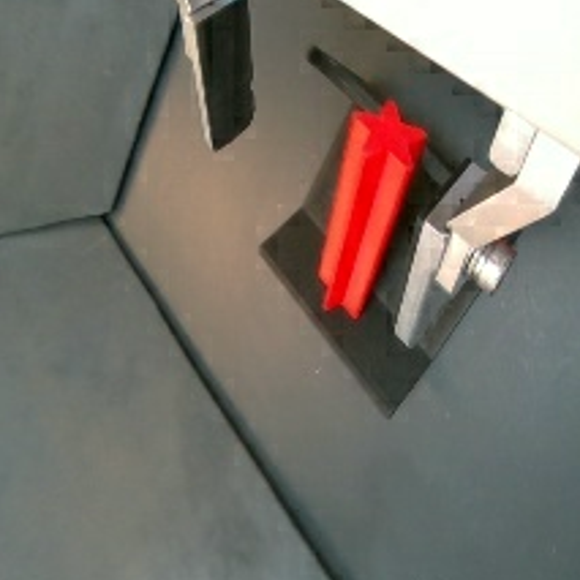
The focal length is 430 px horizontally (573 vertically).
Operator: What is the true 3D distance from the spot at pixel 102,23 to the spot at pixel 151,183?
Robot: around 4.2 inches
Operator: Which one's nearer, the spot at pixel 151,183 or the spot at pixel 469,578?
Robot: the spot at pixel 469,578
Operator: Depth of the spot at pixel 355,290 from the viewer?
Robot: around 10.1 inches
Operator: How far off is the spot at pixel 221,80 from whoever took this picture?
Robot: around 6.0 inches
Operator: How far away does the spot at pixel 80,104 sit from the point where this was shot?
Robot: around 14.8 inches
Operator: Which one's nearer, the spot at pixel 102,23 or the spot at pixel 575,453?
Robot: the spot at pixel 575,453
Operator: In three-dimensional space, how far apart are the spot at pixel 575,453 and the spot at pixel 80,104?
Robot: around 16.5 inches
